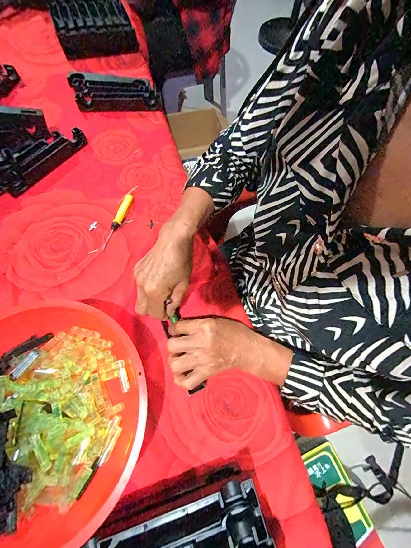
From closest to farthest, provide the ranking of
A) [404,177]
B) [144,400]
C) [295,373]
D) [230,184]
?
[404,177] → [144,400] → [295,373] → [230,184]

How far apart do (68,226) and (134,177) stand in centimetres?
16.8

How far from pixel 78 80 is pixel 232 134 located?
0.503 metres

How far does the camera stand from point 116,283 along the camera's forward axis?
0.383 metres

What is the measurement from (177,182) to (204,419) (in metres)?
0.431

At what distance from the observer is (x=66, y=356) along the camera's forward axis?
1.050 feet

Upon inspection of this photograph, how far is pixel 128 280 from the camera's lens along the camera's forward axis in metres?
0.382

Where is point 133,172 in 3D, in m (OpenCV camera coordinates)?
(-0.155, -0.217, 0.499)

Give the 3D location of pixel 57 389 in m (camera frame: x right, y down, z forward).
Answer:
(-0.190, 0.148, 0.299)

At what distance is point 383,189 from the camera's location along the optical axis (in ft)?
0.512

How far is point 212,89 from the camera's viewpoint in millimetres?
1239

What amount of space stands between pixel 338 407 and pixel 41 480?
0.348 metres

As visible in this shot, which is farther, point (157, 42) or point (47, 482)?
point (157, 42)

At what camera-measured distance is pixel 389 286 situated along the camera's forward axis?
0.171 metres

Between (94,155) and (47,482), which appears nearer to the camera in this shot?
(47,482)

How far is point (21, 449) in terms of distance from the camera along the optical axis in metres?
0.260

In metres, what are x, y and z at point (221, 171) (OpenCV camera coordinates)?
(0.024, -0.153, 0.347)

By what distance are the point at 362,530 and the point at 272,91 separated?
0.990 meters

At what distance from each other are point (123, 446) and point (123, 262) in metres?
0.262

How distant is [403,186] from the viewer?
5.79 inches

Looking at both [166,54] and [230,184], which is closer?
[230,184]

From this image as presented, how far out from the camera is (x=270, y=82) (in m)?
0.256

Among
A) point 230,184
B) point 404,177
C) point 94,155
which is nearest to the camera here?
point 404,177
